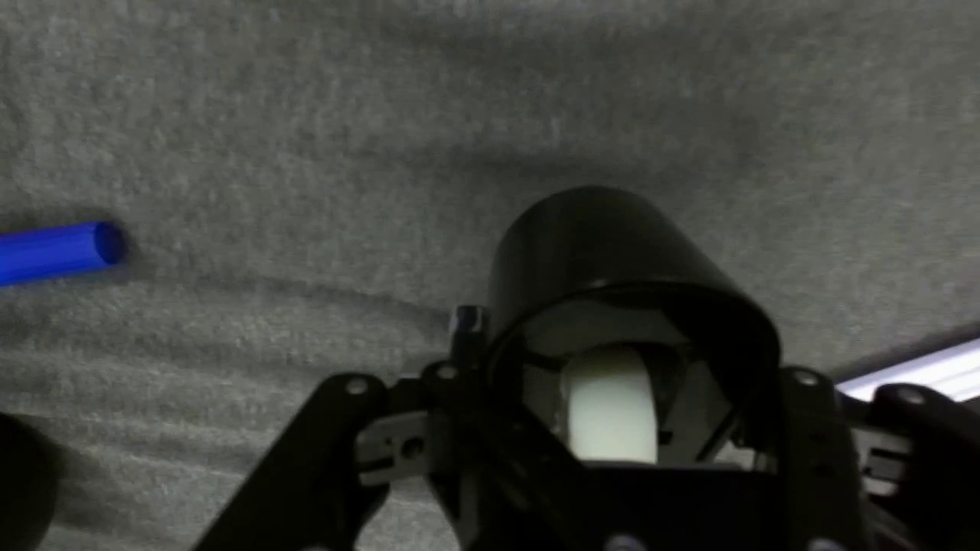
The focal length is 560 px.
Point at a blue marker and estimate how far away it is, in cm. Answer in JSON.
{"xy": [53, 252], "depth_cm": 18.8}
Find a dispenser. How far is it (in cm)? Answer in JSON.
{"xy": [597, 237], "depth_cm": 14.5}
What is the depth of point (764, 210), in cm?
21.9
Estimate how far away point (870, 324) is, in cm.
24.7
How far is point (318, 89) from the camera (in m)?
0.185
